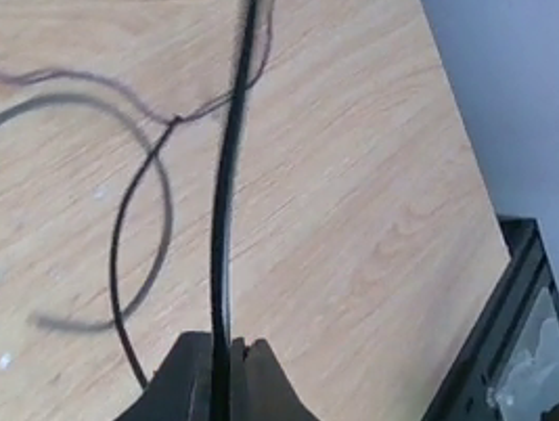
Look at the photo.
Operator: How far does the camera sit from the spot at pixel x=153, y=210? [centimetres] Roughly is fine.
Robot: 41 centimetres
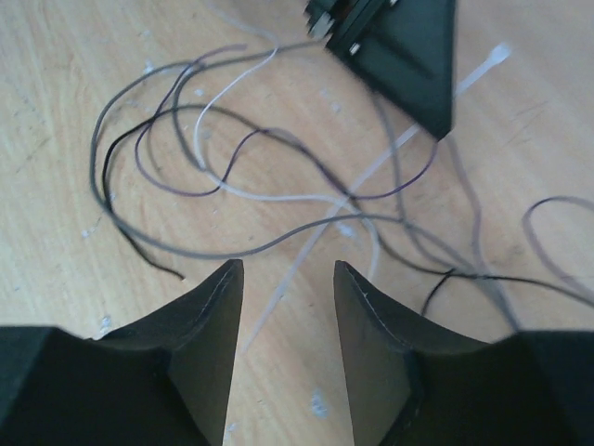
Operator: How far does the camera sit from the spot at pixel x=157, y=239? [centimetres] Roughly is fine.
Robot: 25 centimetres
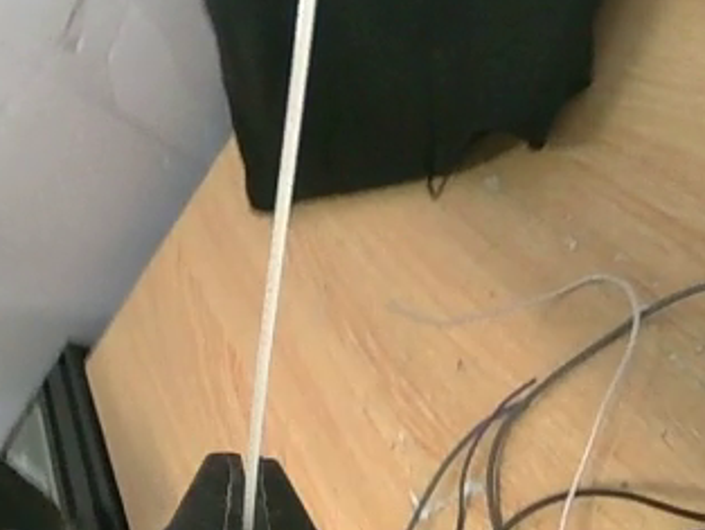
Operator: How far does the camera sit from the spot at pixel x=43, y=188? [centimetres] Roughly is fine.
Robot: 71 centimetres
